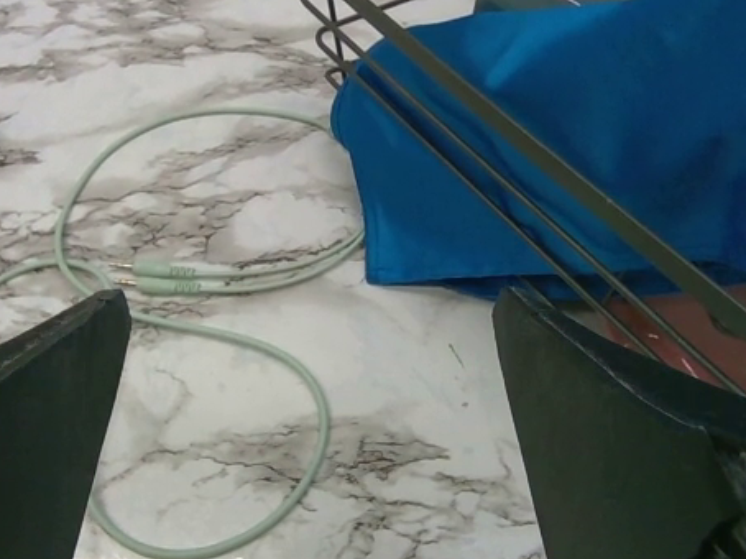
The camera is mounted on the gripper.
What advance is still needed to bring the fingertips level with the bright blue cloth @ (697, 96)?
[1] 7.6 cm
[2] 36.5 cm
[3] 3.5 cm
[4] 16.6 cm
-> 1
Before grasping the bright blue cloth, should you move the gripper right?
[1] Yes
[2] No
-> 1
